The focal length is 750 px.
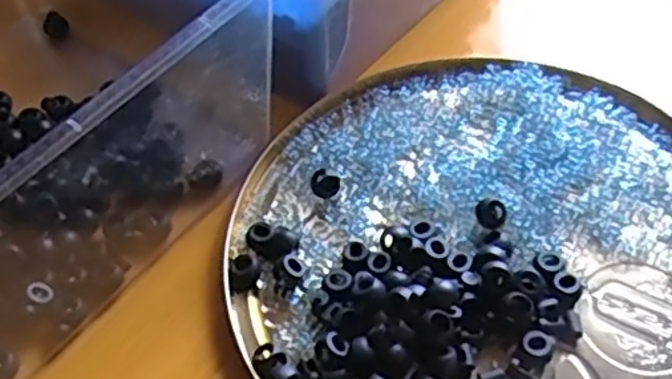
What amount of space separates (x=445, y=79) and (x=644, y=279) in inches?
7.19

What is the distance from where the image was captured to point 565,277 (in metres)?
0.40

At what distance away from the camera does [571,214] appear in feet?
1.42

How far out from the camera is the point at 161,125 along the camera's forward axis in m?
0.48

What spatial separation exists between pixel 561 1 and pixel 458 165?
1.19 meters

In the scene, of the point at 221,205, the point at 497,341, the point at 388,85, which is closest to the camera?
the point at 497,341

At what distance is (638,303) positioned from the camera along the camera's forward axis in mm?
403

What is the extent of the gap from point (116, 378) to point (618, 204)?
0.975 feet

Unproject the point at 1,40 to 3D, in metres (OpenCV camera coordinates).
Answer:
(-0.265, -0.118, 0.587)

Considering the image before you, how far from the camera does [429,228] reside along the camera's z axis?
1.397 feet

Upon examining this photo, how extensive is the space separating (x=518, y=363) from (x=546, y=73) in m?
0.20

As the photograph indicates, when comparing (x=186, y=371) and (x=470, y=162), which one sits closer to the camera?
(x=186, y=371)

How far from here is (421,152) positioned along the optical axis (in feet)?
1.54

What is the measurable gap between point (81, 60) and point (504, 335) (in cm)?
37.3

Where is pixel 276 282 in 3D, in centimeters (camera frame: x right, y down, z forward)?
(-3.3, 5.2, 41.5)

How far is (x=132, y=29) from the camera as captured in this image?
0.55 m

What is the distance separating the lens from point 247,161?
0.47 metres

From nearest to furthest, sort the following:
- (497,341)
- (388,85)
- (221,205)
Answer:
(497,341), (221,205), (388,85)

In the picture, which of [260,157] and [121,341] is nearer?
[121,341]

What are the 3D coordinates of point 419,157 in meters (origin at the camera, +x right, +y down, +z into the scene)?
(0.052, -0.020, 0.467)

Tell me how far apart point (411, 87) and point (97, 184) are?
0.21m

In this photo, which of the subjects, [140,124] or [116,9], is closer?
[140,124]

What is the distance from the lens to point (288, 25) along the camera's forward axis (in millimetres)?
440
